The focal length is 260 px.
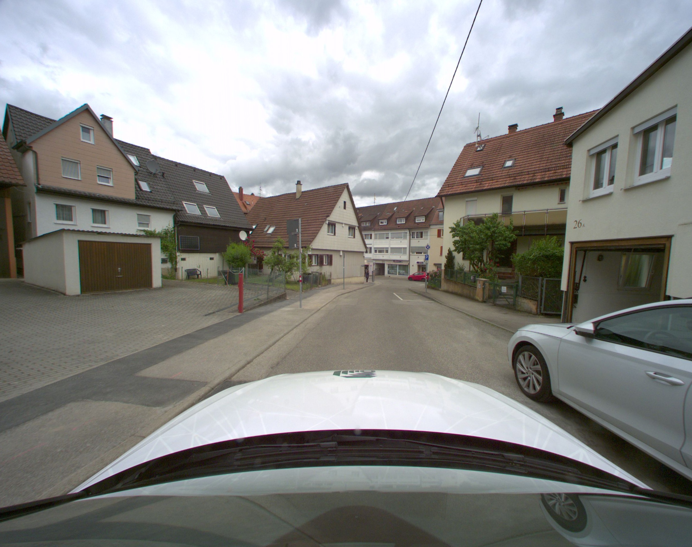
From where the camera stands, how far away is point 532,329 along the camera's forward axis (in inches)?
132

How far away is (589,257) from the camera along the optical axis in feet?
26.7

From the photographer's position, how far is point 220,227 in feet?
75.7

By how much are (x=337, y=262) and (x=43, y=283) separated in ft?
63.4

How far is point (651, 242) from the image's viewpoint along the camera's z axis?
5755mm

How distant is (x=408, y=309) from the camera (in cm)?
1103

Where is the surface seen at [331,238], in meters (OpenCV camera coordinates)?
(-1.86, -3.20, 25.18)

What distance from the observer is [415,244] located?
46.3 meters

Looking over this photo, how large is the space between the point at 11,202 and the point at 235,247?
36.6 ft

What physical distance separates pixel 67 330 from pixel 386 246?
46.6 m

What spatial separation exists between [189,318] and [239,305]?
142cm

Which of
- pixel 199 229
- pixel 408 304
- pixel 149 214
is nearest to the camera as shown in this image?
pixel 408 304

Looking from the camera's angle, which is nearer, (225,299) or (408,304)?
(225,299)

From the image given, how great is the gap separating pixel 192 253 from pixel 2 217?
9.57m

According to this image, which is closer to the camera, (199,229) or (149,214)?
(149,214)

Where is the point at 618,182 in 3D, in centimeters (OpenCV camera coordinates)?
(681, -225, 659)

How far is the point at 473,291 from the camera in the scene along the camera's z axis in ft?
48.2

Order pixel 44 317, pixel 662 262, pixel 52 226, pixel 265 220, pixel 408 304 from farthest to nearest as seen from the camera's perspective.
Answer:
pixel 265 220 > pixel 52 226 > pixel 408 304 > pixel 44 317 > pixel 662 262

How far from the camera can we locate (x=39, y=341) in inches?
206

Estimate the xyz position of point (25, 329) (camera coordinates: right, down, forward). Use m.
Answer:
(-7.59, 1.33, 6.04)

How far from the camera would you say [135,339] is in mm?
5308

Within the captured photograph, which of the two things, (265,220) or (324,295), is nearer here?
(324,295)

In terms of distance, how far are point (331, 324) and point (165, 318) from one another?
4809 mm
